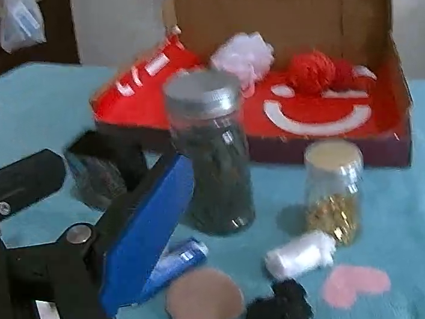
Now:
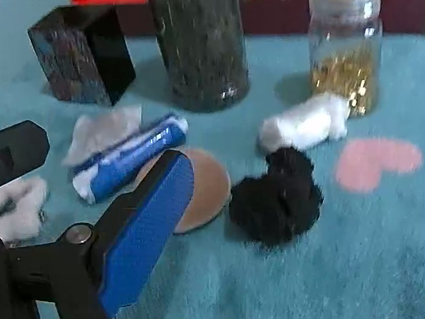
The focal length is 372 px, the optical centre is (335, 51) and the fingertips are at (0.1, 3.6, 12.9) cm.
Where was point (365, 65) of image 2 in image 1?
[349, 210]
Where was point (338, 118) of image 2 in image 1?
[326, 252]
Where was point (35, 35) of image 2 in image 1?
[70, 155]
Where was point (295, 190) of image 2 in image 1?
[292, 311]
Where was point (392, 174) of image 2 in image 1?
[365, 295]
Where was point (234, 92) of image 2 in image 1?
[244, 223]
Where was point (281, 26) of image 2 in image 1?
[281, 159]
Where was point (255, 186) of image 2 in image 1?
[264, 307]
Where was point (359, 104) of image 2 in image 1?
[343, 236]
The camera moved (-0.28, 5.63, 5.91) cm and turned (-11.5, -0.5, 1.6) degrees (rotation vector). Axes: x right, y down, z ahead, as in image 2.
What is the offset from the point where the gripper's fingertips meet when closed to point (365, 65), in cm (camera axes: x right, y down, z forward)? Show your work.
In image 1: (349, 210)
Lens distortion: too large to triangulate
Depth ≈ 21.6 cm
Right of the camera = (x - centre x) * depth / focal length = (365 - 335) * 21.6 / 372 = 1.7 cm
Down from the camera = (y - centre y) * depth / focal length = (65 - 51) * 21.6 / 372 = 0.8 cm
From the fingertips = (right, down, depth) - fingertips = (1.7, 0.8, 21.6) - (0.1, 3.6, 12.9) = (1.6, -2.8, 8.7) cm
Would closing now pinch that exact spot? no
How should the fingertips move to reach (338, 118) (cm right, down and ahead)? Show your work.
In image 1: (326, 252)
Lens distortion: too large to triangulate
Depth ≈ 20.3 cm
Right of the camera = (x - centre x) * depth / focal length = (338 - 335) * 20.3 / 372 = 0.2 cm
Down from the camera = (y - centre y) * depth / focal length = (118 - 51) * 20.3 / 372 = 3.7 cm
From the fingertips = (right, down, depth) - fingertips = (0.2, 3.7, 20.3) - (0.1, 3.6, 12.9) = (0.1, 0.1, 7.4) cm
Would closing now pinch that exact spot? no
